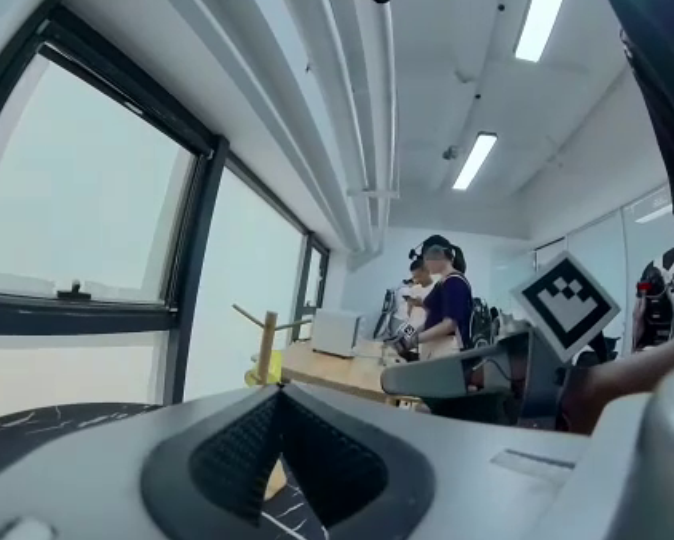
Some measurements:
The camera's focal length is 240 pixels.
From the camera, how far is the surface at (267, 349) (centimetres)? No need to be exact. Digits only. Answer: 40
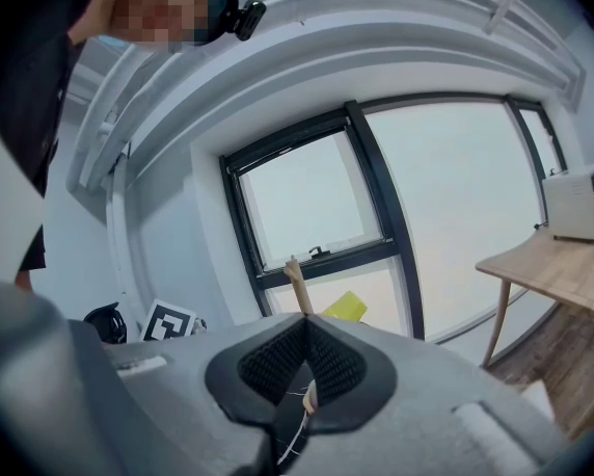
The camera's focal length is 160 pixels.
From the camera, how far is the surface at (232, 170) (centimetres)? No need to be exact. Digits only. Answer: 98
